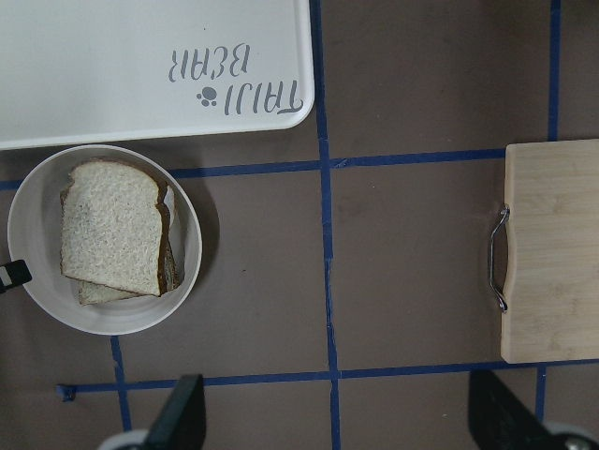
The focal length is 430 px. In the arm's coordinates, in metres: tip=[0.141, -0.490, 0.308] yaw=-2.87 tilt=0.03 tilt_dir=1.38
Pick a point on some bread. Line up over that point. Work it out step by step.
Bread: at (115, 213)
Going straight down, the gripper lands at: (317, 245)
Offset right in the image ~ -0.196 m
Offset up in the image ~ 0.043 m
Image right, in the arm's axes = (cos(yaw), sin(yaw)) = (cos(-2.87), sin(-2.87)) = (-0.963, -0.268)
Image up, in the arm's axes = (-sin(yaw), cos(yaw)) = (0.268, -0.963)
Move = offset right * image right + offset up * image up = -0.196 * (-0.963, -0.268) + 0.043 * (0.268, -0.963) = (0.200, 0.011) m
Target = tip + move = (0.141, -0.490) + (0.200, 0.011) = (0.341, -0.479) m
Distance to move = sqrt(0.200**2 + 0.011**2) = 0.200 m
Lined up to begin with (within 0.02 m)? 0.200 >= 0.02, so no
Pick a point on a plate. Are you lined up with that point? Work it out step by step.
Plate: at (34, 216)
Going straight down, the gripper lands at: (317, 245)
Offset right in the image ~ -0.298 m
Offset up in the image ~ 0.038 m
Image right, in the arm's axes = (cos(yaw), sin(yaw)) = (cos(-2.87), sin(-2.87)) = (-0.963, -0.268)
Image up, in the arm's axes = (-sin(yaw), cos(yaw)) = (0.268, -0.963)
Move = offset right * image right + offset up * image up = -0.298 * (-0.963, -0.268) + 0.038 * (0.268, -0.963) = (0.297, 0.043) m
Target = tip + move = (0.141, -0.490) + (0.297, 0.043) = (0.438, -0.447) m
Distance to move = sqrt(0.297**2 + 0.043**2) = 0.300 m
Lined up (within 0.02 m)? 0.300 >= 0.02, so no
